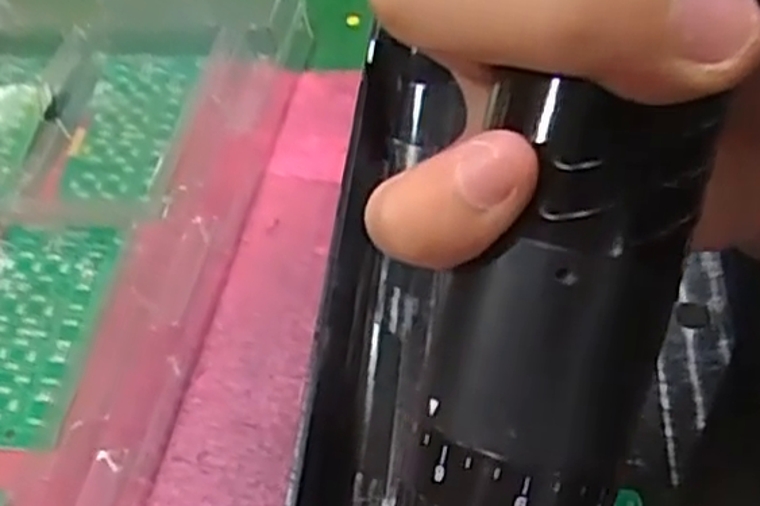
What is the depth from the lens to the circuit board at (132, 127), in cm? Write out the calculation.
Edges: (158, 54), (99, 200)
Actual span parallel to the image plane ≈ 6.8 cm
Span in the image = √((158 - 99)² + (200 - 54)²) = 157 px
Focal length ≈ 900 px
Distance from the camera = focal length · actual span / span in the image = 900 · 6.8 / 157 = 39.0 cm
